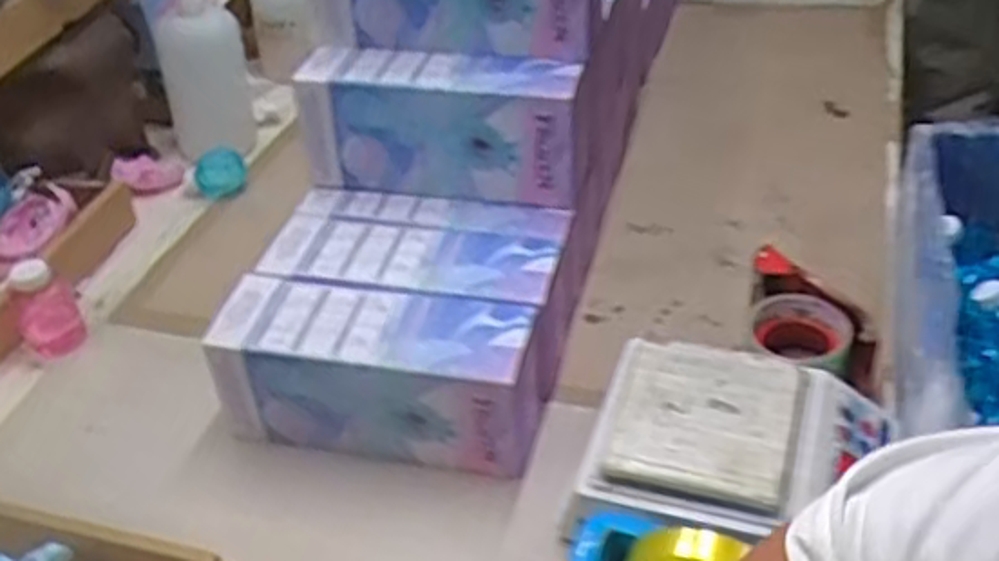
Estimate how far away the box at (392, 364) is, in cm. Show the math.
Edges: (204, 351), (538, 394)
Actual size ≈ 27.1 cm
Size in pixels = √((538 − 204)² + (394 − 351)²) = 337 px
Focal length ≈ 1010 px
Depth = focal length × actual size ÷ size in pixels = 1010 × 27.1 ÷ 337 = 81.2 cm
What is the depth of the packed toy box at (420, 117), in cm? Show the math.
Edges: (299, 115), (571, 134)
Actual size ≈ 24.2 cm
Size in pixels = √((571 − 299)² + (134 − 115)²) = 273 px
Depth = focal length × actual size ÷ size in pixels = 1010 × 24.2 ÷ 273 = 89.5 cm
